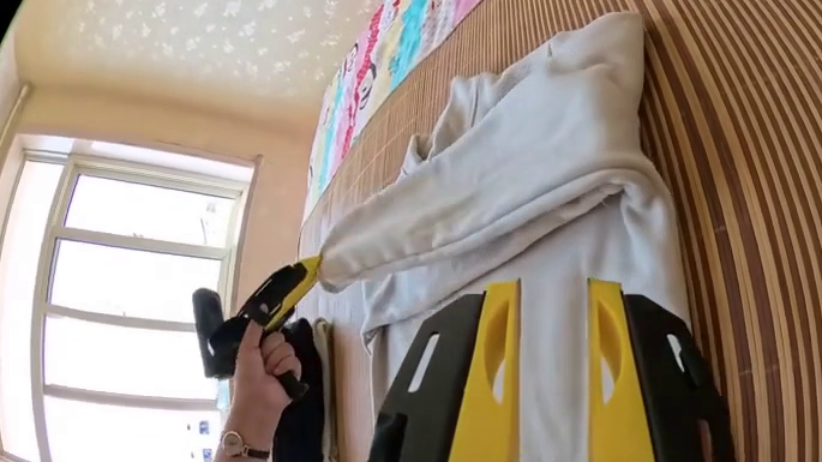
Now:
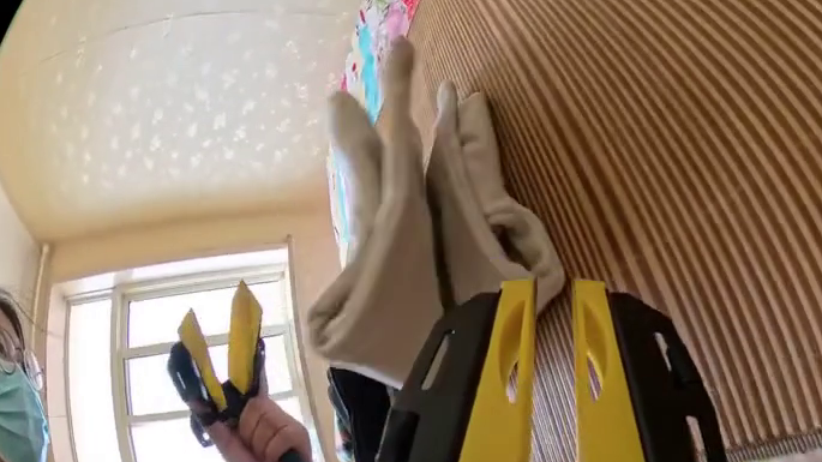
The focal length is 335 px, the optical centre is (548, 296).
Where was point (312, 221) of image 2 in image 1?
[289, 149]
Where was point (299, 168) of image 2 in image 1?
[294, 87]
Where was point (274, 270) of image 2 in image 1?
[233, 187]
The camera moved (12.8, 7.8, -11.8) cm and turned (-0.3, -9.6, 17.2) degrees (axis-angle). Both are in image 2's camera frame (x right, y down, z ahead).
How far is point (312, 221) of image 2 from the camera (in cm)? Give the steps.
Match in image 1: (289, 149)
Lens distortion: too large to triangulate
Depth by eye ≈ 198.1 cm
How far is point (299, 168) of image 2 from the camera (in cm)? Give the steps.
Match in image 1: (294, 87)
Lens distortion: too large to triangulate
Depth by eye ≈ 170.1 cm
